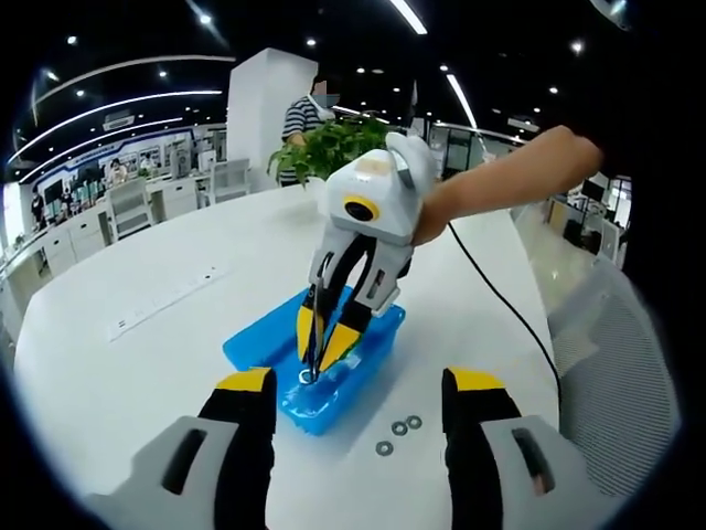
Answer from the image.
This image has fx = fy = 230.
nearer of pixel x=196, y=214 and pixel x=466, y=82 ... pixel x=196, y=214
range pixel x=348, y=255 to pixel x=466, y=82 ... 495.5 cm
sensor-to-pixel x=271, y=144 distance ... 274.9 cm
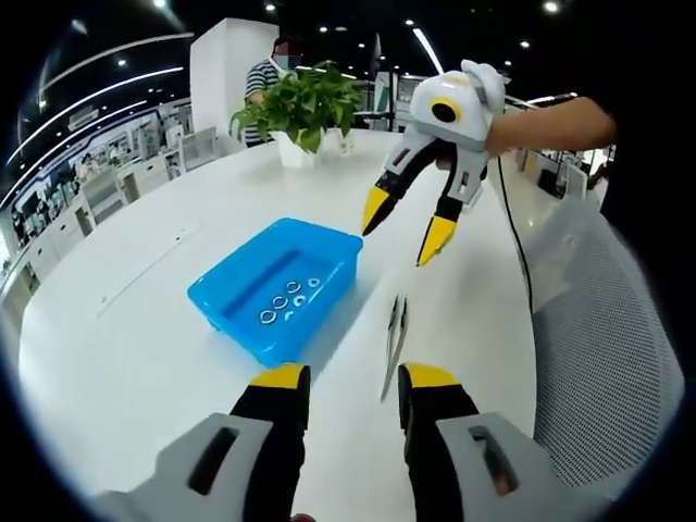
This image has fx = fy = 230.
nearer of pixel x=233, y=246 and pixel x=182, y=377 ... pixel x=182, y=377
range pixel x=493, y=331 to pixel x=542, y=269 ... 19.8 cm
sensor-to-pixel x=512, y=203 distance ... 281.2 cm
